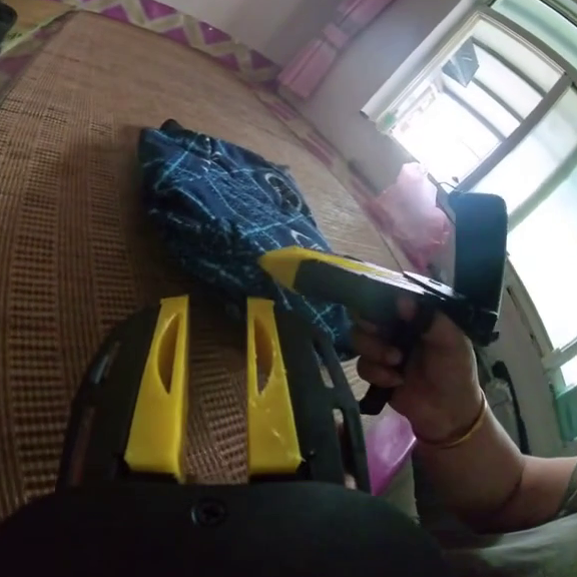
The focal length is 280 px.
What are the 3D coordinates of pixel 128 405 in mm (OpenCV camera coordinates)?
(-43, 33, 65)

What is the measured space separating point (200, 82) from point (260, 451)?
105.2 cm

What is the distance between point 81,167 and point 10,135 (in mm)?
100

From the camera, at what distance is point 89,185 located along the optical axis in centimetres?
23.1

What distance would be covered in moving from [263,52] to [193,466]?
2241 millimetres

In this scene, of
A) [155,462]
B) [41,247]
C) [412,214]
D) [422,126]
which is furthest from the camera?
[422,126]

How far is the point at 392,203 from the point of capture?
1094 mm

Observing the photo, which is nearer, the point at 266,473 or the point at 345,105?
the point at 266,473

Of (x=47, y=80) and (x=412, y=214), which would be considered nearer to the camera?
(x=47, y=80)

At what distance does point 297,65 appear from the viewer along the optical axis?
5.119ft

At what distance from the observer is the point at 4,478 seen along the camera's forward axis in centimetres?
7.5

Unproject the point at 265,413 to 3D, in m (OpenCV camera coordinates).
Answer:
(-0.005, 0.034, 0.073)

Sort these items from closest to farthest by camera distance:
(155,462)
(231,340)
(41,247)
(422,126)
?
(155,462) < (41,247) < (231,340) < (422,126)

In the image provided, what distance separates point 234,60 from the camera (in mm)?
1520

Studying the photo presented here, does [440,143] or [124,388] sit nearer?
[124,388]

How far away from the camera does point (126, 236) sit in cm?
23.2

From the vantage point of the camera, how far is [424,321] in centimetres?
17.1

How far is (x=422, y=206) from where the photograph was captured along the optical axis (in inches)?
41.41

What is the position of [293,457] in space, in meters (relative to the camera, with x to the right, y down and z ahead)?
(0.003, 0.041, 0.063)

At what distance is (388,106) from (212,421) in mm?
1865

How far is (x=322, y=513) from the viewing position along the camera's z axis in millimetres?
47

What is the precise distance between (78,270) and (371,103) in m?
1.84

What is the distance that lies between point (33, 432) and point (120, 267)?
14.9 centimetres
